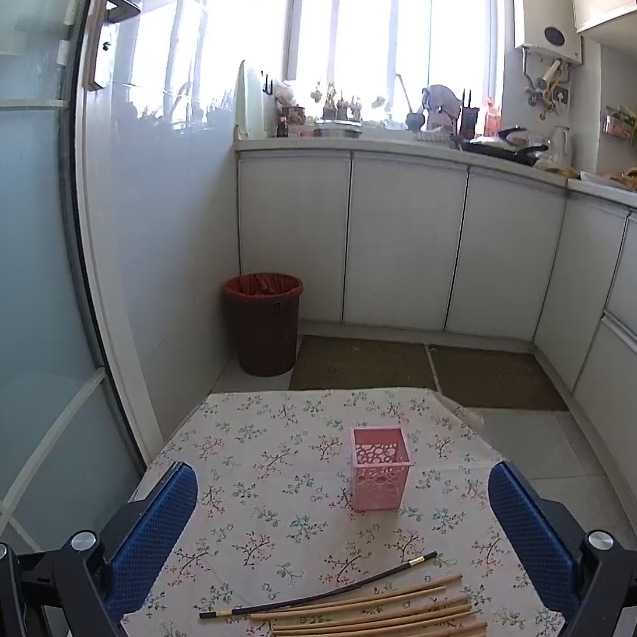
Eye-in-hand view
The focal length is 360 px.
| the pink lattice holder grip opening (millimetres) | 73 |
